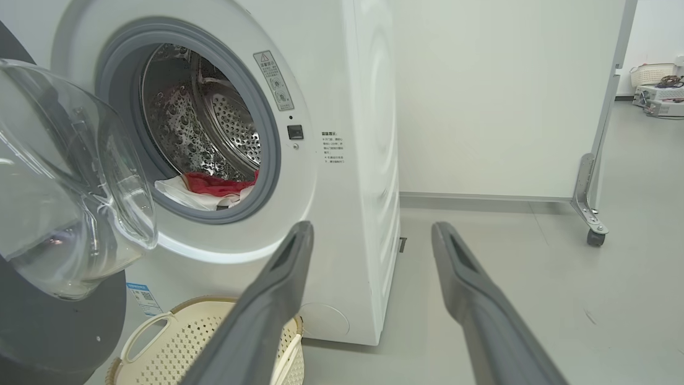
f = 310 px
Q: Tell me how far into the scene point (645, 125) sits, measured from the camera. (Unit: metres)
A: 1.805 metres
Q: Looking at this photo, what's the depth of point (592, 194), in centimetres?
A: 86.6 centimetres
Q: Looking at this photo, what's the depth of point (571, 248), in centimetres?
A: 78.5 centimetres
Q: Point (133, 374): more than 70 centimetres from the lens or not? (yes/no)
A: no
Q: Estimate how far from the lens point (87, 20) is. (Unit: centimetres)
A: 41.6 centimetres
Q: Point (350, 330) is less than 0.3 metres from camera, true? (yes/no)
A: no
